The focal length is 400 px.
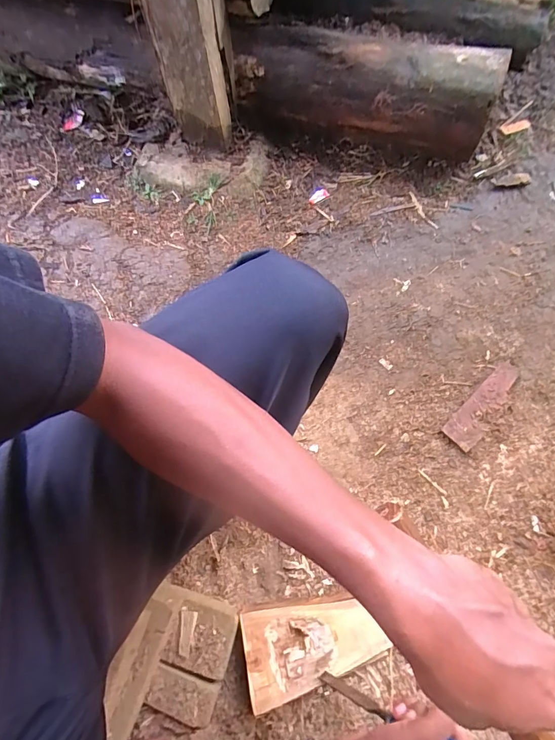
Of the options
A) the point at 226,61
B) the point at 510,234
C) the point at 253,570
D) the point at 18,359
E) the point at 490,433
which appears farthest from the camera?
the point at 510,234

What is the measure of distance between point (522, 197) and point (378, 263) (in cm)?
38.3

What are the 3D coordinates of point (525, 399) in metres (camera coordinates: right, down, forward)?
(0.419, 0.049, 0.679)

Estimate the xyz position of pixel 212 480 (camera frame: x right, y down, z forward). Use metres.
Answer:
(-0.038, 0.065, 0.236)

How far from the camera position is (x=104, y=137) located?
956 millimetres

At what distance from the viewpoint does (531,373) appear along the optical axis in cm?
69.7

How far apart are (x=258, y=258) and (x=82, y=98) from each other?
1.024m

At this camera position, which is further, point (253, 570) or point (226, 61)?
point (226, 61)

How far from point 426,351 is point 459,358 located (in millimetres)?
58

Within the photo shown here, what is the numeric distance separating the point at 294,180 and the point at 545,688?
3.040 feet

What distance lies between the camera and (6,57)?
0.964 meters

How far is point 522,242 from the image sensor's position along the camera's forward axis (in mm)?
858

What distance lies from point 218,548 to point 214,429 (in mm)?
426

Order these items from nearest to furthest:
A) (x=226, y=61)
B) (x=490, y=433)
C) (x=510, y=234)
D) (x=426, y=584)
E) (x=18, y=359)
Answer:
(x=18, y=359)
(x=426, y=584)
(x=490, y=433)
(x=226, y=61)
(x=510, y=234)

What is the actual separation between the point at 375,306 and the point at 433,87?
0.427 m

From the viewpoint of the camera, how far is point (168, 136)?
0.918 meters

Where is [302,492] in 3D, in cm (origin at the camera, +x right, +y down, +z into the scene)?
(1.4, 7.0, 22.8)

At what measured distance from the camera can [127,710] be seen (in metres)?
0.467

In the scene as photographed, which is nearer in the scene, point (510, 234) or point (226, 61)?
point (226, 61)

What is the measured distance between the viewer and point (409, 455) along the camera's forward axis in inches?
25.69

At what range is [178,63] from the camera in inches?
28.75

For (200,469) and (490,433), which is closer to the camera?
(200,469)

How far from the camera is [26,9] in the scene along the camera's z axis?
91.0cm
